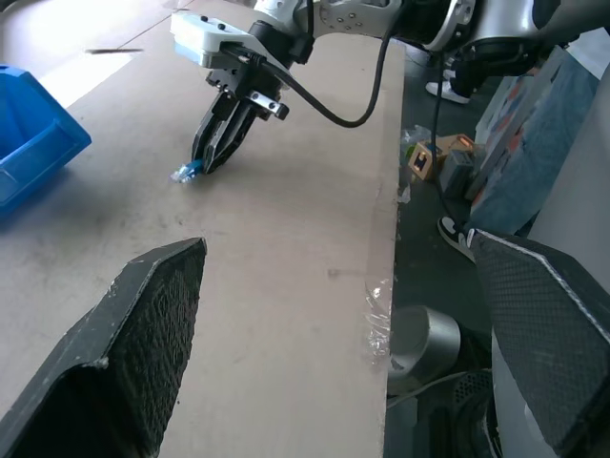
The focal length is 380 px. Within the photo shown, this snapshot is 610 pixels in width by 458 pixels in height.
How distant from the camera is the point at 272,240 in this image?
1.007 ft

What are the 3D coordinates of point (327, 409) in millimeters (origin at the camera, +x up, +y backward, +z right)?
(-106, -220, 13)

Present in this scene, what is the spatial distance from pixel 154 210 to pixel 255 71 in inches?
5.59

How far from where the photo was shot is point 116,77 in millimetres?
448

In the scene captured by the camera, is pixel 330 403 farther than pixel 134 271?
Yes

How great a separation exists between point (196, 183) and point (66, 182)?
110 mm

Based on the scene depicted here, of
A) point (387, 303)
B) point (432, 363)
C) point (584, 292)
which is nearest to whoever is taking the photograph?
point (584, 292)

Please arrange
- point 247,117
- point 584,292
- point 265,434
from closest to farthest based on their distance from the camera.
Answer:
1. point 584,292
2. point 265,434
3. point 247,117

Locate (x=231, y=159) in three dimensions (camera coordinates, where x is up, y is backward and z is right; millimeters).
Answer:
(69, -371, -73)

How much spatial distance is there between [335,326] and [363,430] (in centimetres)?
6.7

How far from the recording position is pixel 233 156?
1.235 feet

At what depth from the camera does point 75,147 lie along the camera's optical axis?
31.4 cm

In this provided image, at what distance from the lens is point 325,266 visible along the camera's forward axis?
0.296m

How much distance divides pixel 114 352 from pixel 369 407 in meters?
0.200

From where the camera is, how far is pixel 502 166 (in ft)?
3.933

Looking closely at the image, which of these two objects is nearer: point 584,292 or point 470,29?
point 584,292

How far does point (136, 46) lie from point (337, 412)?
0.528 m

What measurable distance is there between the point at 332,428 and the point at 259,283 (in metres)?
0.109

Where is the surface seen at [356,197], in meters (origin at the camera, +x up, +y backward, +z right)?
(0.030, -0.357, 0.049)

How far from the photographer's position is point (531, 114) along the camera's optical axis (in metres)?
1.085

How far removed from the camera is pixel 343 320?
264mm

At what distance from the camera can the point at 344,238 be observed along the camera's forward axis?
0.319m

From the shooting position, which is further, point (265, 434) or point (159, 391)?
point (265, 434)
